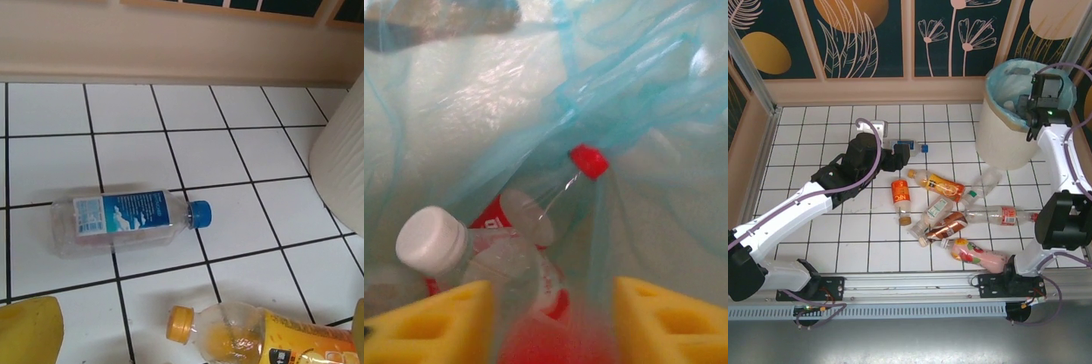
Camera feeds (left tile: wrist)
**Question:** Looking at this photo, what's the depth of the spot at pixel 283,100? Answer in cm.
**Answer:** 60.0 centimetres

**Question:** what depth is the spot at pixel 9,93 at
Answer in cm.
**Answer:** 47.1 centimetres

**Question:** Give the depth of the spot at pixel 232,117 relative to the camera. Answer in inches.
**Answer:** 21.3 inches

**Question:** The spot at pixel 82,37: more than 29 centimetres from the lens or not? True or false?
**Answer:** true

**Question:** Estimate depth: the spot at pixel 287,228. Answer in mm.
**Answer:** 439 millimetres

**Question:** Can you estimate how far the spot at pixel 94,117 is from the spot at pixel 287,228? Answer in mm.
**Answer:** 297 millimetres

